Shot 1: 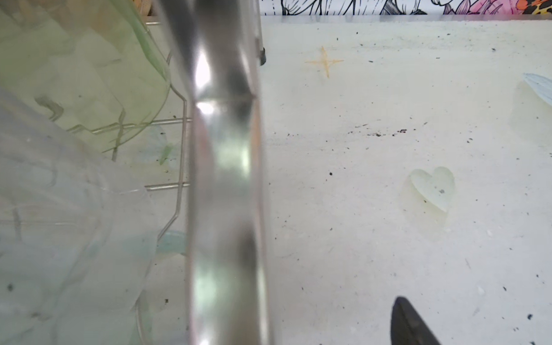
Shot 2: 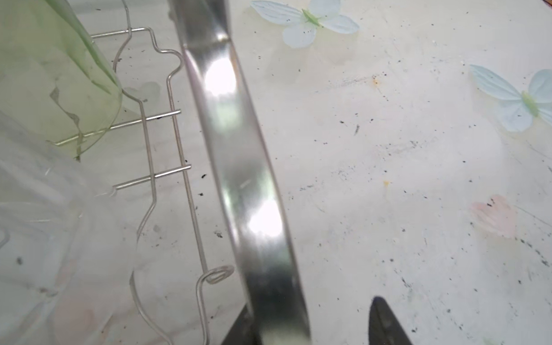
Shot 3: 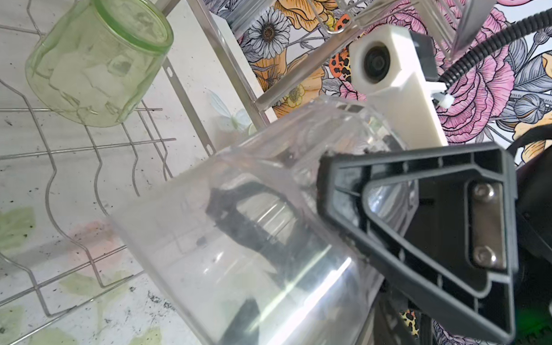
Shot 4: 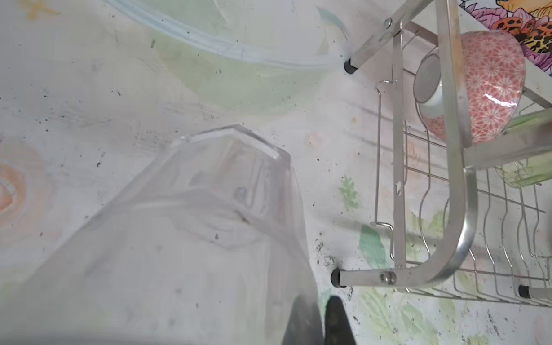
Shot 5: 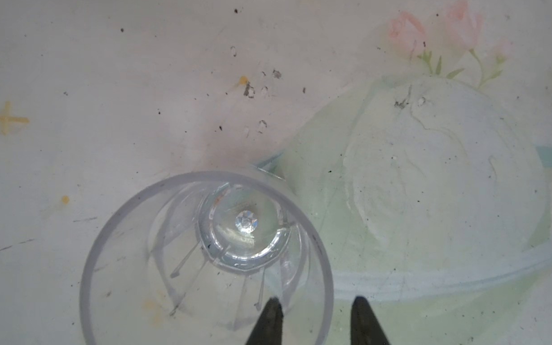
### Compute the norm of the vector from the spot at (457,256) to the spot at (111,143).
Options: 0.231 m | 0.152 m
0.231 m

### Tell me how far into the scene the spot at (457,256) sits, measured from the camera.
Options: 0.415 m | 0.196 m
0.196 m

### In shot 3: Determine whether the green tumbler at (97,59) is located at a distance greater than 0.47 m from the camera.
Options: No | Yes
No

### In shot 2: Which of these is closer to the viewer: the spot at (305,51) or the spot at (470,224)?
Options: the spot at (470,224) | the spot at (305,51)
the spot at (470,224)

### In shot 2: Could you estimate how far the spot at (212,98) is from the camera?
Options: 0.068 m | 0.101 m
0.068 m

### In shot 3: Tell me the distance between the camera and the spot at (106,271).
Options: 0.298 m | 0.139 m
0.298 m

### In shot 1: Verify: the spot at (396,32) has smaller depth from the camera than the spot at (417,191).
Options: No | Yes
No

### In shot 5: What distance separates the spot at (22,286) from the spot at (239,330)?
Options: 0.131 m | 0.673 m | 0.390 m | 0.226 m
0.131 m

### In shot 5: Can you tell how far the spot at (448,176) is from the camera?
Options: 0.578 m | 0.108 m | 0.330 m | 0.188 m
0.188 m

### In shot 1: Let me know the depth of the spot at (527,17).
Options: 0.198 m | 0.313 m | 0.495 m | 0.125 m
0.313 m

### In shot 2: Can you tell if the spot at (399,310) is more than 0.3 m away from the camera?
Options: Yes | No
No

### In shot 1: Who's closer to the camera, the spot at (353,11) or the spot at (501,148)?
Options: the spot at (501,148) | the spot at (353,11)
the spot at (501,148)

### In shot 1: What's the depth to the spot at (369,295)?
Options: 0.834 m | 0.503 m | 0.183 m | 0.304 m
0.183 m

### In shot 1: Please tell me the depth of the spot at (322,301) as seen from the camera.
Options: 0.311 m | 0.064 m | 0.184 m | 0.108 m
0.184 m

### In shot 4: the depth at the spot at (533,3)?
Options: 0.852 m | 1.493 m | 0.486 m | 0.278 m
0.486 m

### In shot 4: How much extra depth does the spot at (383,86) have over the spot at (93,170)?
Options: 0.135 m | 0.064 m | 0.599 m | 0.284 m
0.135 m

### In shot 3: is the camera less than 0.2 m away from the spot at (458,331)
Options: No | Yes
Yes

